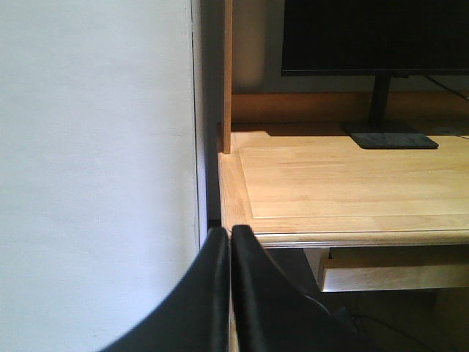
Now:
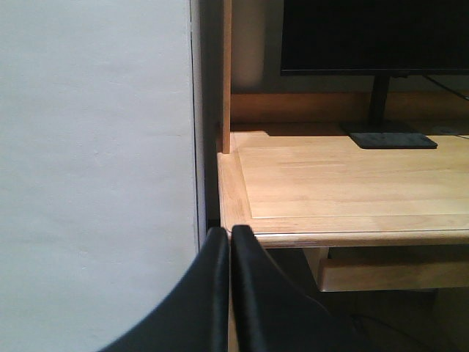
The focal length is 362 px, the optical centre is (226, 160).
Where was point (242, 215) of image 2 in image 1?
[243, 215]
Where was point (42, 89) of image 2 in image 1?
[43, 90]
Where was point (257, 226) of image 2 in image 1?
[258, 226]
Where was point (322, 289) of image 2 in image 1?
[323, 289]
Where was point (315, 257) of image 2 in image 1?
[316, 257]
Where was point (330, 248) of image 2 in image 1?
[330, 249]
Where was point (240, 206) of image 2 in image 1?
[241, 206]
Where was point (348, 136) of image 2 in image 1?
[349, 136]
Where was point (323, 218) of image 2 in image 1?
[324, 218]
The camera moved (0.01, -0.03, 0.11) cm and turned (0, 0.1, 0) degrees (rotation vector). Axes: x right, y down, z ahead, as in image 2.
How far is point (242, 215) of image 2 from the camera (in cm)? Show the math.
Match in image 1: (243, 215)
Lens distortion: small
Without the rotation = (243, 215) rotated by (0, -0.1, 0) degrees = (242, 215)
Parallax in x = 242 - 242 = 0 px, too small to triangulate
Depth by eye ≈ 55.3 cm
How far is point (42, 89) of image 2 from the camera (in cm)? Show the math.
Match in image 1: (43, 90)
Lens distortion: small
Without the rotation = (43, 90) rotated by (0, -0.1, 0) degrees = (42, 90)
Parallax in y = 90 - 89 = 1 px, too small to triangulate
Depth by eye ≈ 70.3 cm
